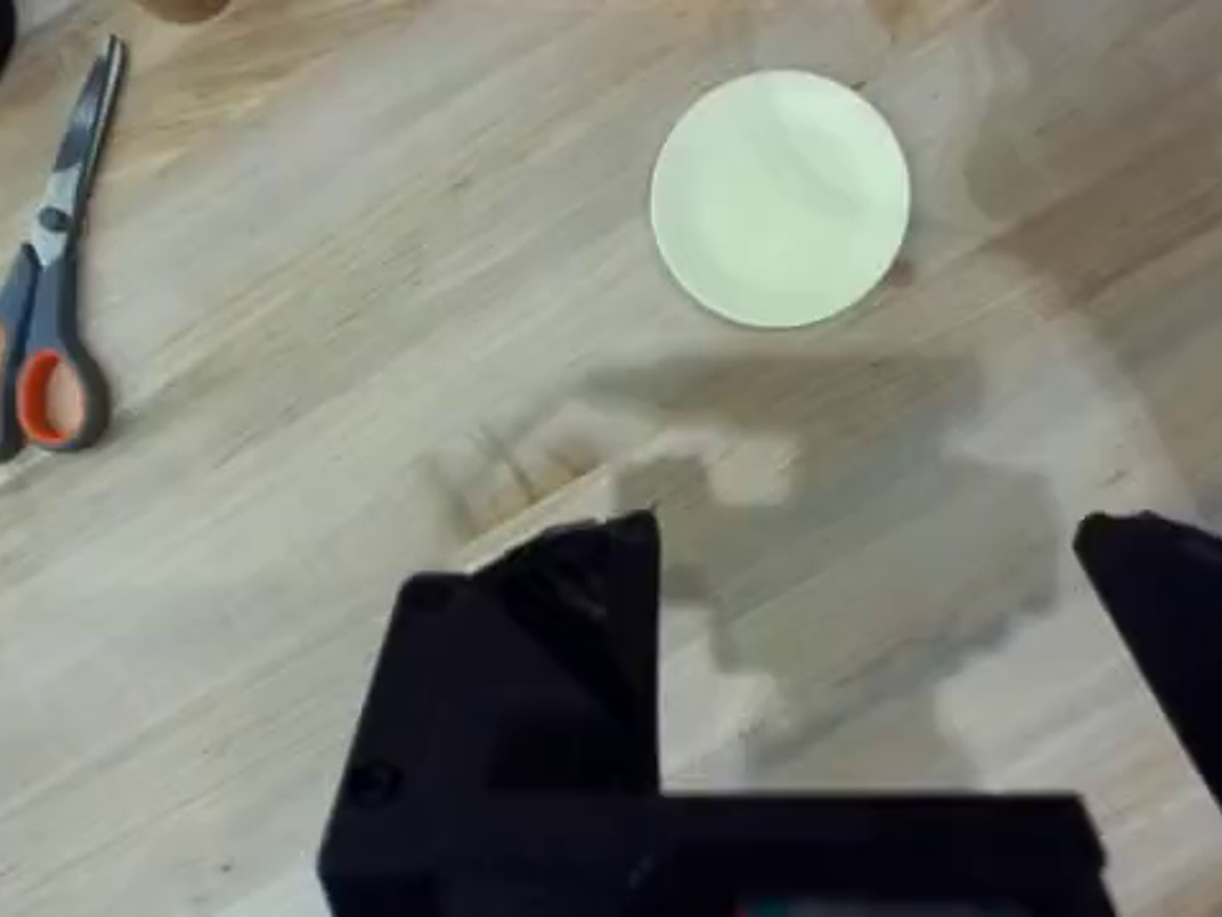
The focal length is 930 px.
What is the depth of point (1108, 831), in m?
0.410
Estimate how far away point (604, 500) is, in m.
0.426
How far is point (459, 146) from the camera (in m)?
0.431
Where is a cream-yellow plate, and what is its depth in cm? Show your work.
Position in the image: (782, 174)
Edges: (653, 199), (910, 199)
Apparent span = 910 - 653 = 257 px
Real span ≈ 11.4 cm
Distance from the camera = focal length × real span / apparent span = 930 × 11.4 / 257 = 41.3 cm
